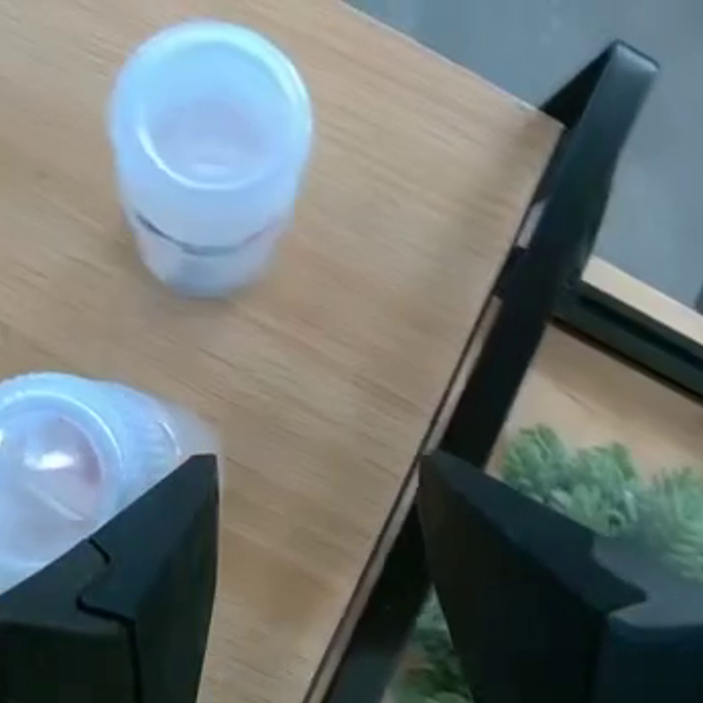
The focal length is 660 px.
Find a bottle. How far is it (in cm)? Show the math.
Position in the image: (210, 149)
Opposite edges: (114, 158), (307, 158)
Size in pixels = 307 − 114 = 193 px
True size ≈ 3.1 cm
Depth = focal length × true size ÷ size in pixels = 660 × 3.1 ÷ 193 = 10.6 cm
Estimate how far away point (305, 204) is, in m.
0.165
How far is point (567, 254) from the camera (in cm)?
13.5
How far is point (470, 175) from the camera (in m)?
0.171
